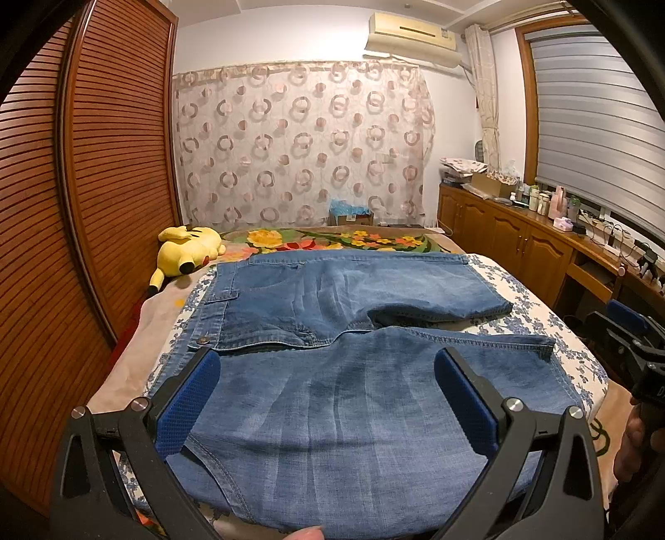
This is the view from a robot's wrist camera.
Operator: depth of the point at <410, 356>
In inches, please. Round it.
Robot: 10 in.
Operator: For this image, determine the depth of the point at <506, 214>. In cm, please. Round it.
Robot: 133 cm.
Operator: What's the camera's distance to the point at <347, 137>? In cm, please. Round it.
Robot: 182 cm.
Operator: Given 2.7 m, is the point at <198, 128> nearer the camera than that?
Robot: Yes.
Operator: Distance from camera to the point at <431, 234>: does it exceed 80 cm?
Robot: Yes.
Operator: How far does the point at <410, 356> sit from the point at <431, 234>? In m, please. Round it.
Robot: 1.43 m.
